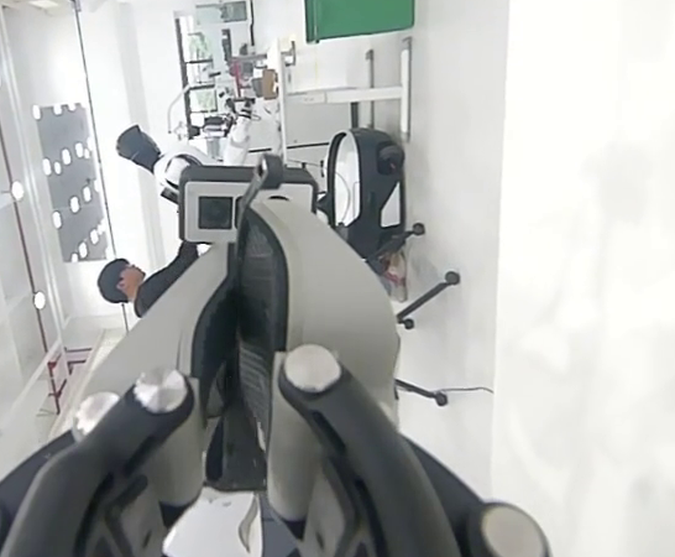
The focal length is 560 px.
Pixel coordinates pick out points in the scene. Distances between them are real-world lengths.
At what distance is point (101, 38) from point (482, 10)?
5.560 m

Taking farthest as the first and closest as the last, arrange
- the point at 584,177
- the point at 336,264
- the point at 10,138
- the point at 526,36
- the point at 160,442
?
the point at 10,138 > the point at 526,36 > the point at 584,177 > the point at 336,264 > the point at 160,442

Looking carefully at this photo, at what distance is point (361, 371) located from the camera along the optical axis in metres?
0.099

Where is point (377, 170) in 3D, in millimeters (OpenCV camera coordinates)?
(168, -557, 2838)

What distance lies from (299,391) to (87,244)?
688.9 cm

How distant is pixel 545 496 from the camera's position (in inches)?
16.78

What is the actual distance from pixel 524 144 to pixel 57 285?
267.43 inches

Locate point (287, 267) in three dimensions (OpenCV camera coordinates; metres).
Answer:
(-0.010, -0.002, 0.102)

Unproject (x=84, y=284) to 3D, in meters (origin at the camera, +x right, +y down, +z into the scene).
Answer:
(-3.165, 0.063, 6.390)

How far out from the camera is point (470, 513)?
0.079m

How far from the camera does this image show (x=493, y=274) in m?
2.095

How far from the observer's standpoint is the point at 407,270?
3133mm

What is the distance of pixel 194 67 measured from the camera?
6202 mm

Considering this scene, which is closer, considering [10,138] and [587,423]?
[587,423]

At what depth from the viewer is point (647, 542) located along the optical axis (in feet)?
1.089

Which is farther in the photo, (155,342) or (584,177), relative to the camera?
(584,177)

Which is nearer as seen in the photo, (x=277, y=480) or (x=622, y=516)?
(x=277, y=480)

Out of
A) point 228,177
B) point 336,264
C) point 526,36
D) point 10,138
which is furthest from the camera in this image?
point 10,138

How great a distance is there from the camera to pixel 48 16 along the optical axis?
5.808 meters

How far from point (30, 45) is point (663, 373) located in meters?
7.283

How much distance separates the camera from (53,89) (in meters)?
5.973

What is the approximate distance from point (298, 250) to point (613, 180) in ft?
0.867

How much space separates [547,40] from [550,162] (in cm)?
7.7
